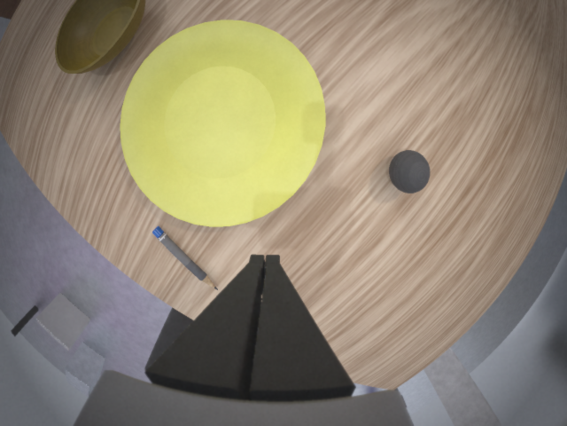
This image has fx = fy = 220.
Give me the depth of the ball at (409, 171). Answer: 164 mm.
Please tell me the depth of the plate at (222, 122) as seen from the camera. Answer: 173 mm.
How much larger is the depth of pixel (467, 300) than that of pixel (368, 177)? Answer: 81 mm.
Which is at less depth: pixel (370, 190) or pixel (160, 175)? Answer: Pixel (160, 175).
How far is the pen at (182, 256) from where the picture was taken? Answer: 205 mm.
